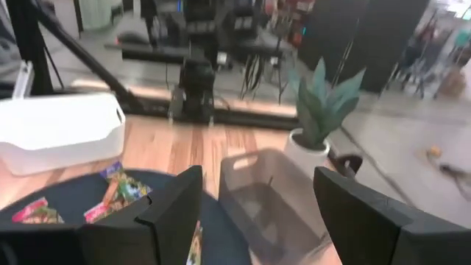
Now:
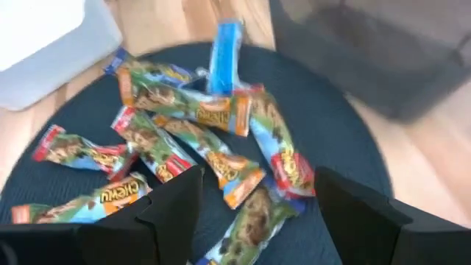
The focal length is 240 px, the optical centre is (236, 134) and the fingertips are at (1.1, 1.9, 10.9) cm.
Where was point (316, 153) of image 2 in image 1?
out of view
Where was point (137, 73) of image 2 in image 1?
[122, 184]
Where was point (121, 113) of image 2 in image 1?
[96, 206]
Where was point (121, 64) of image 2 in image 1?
[113, 172]
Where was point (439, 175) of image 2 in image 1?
out of view
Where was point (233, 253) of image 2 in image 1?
out of view
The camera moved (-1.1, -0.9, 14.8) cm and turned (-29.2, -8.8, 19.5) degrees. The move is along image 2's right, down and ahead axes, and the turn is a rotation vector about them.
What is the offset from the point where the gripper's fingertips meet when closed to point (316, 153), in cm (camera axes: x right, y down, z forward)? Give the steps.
Match in image 1: out of view, so can't triangulate
Depth ≈ 22.3 cm
Right of the camera = (x - centre x) * depth / focal length = (316 - 236) * 22.3 / 240 = 7.4 cm
Down from the camera = (y - centre y) * depth / focal length = (153 - 134) * 22.3 / 240 = 1.8 cm
Offset = (right, down, depth) - fingertips = (7.4, 1.8, 22.3) - (1.1, 1.9, 10.9) = (6.3, -0.1, 11.4) cm
Would the fingertips close on that exact spot? no
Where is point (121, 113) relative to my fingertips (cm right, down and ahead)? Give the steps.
Match in image 1: (96, 206)
Lens distortion: small
Without the rotation = (96, 206) rotated by (29.2, 8.8, -19.5) degrees = (156, 114)
Shift in x = 156 - 121 = 35 px
Pixels from centre = 156 - 236 = -80 px
Depth = (focal length * move right - pixels from centre * move ahead) / shift = (240 * (-1.1) - (-80) * 14.8) / 35 = (-264 - (-1184)) / 35 = 920 / 35 = 26.3 cm
Right of the camera = (x - centre x) * depth / focal length = (121 - 236) * 26.3 / 240 = -12.6 cm
Down from the camera = (y - centre y) * depth / focal length = (113 - 134) * 26.3 / 240 = -2.3 cm
Offset = (right, down, depth) - fingertips = (-12.6, -2.3, 26.3) - (1.1, 1.9, 10.9) = (-13.7, -4.2, 15.4) cm
Would the fingertips close on that exact spot? no
